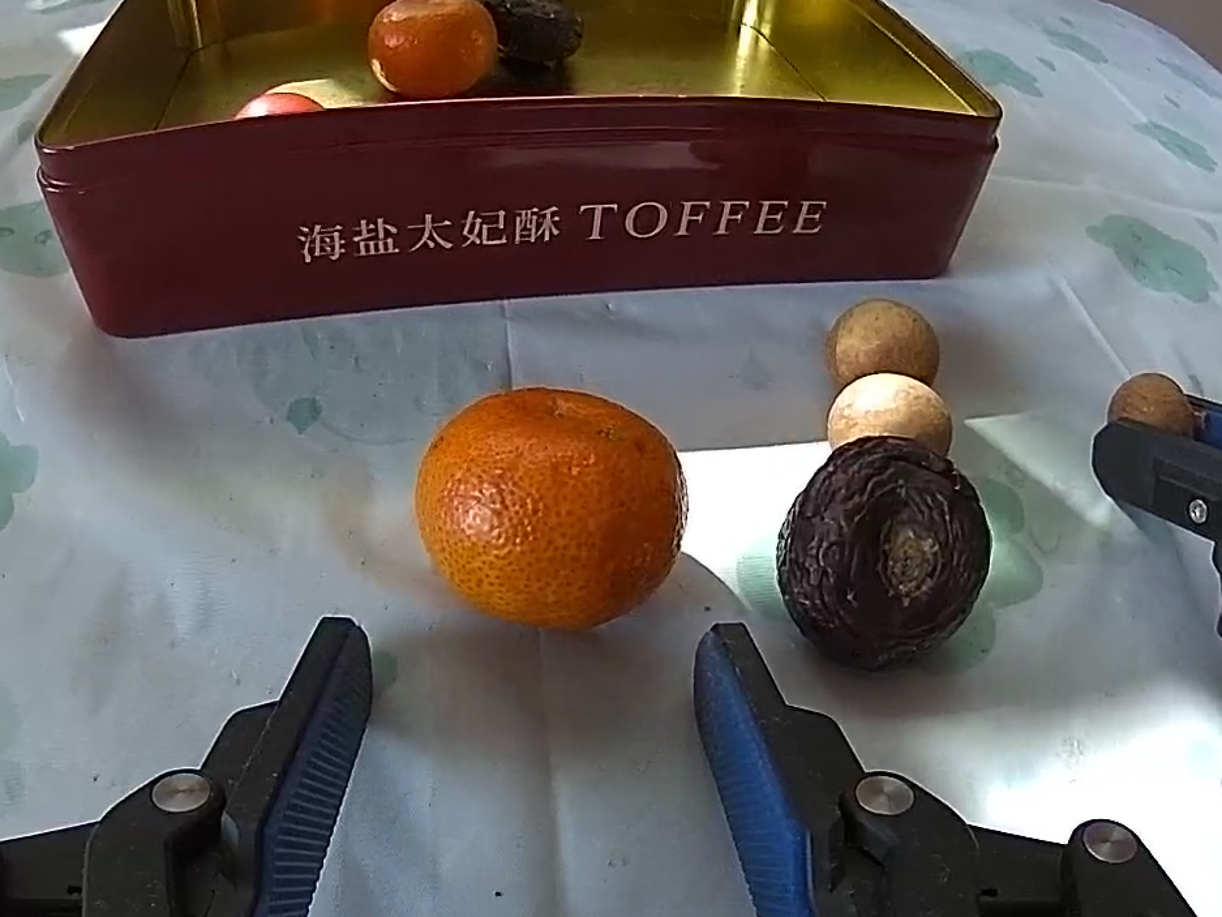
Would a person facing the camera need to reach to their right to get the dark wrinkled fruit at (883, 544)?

No

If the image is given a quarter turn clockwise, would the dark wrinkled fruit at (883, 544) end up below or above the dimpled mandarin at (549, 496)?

Below

